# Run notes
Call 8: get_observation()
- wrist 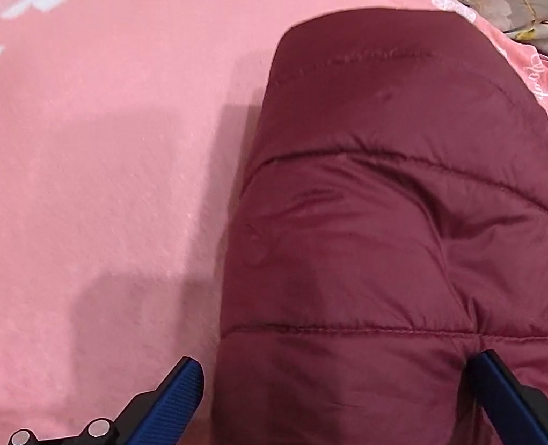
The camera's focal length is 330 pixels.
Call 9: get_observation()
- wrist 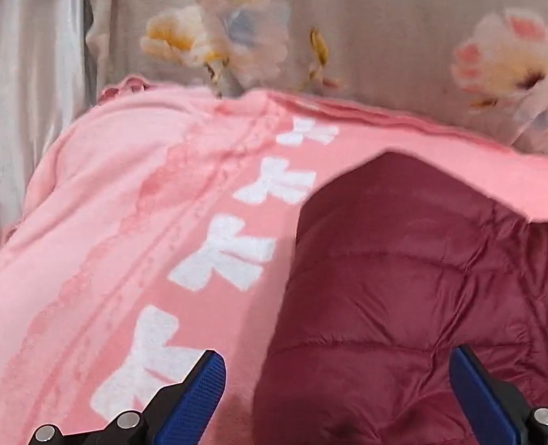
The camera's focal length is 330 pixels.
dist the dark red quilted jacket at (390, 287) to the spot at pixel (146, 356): 20.3 centimeters
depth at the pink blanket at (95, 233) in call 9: 38.6 centimeters
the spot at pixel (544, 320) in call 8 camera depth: 9.3 centimeters
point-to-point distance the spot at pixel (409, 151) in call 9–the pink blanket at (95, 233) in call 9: 47.7 centimeters
